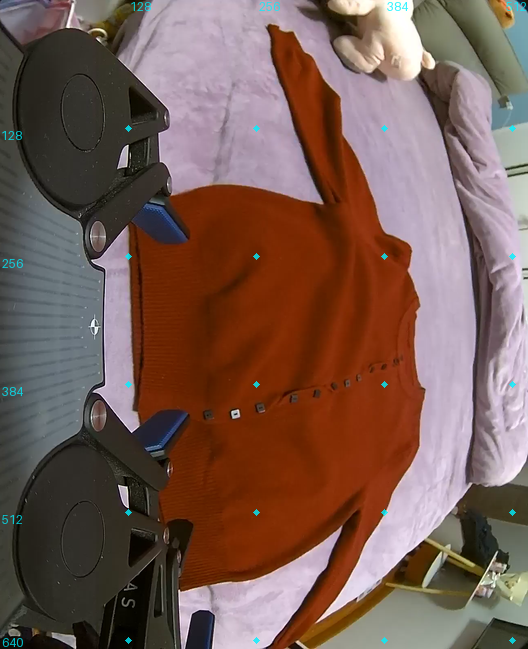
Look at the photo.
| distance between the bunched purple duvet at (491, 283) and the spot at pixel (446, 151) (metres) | 0.474 |
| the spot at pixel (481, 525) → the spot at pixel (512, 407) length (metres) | 1.708 |
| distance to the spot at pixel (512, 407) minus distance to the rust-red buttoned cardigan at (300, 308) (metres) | 0.393 |
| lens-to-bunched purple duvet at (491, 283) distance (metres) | 0.750 |
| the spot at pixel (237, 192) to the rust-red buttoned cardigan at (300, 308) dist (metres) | 0.149 |
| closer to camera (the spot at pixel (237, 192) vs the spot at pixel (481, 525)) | spot at pixel (237, 192) |
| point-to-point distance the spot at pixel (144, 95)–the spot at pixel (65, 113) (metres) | 0.039 |
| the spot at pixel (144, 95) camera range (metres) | 0.069 |
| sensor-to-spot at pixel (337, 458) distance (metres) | 0.381 |
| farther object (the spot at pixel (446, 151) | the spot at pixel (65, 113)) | spot at pixel (446, 151) |
